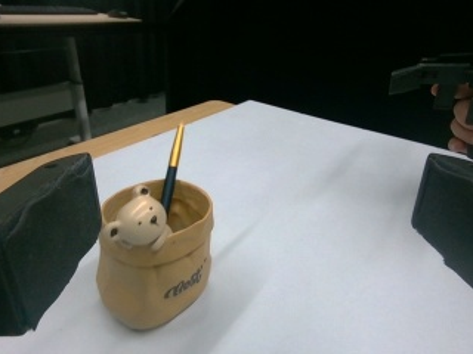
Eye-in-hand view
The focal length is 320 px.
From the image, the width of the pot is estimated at 3.0 inches.
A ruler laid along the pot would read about 4.2 inches.
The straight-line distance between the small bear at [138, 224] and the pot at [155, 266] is 1.5 inches.
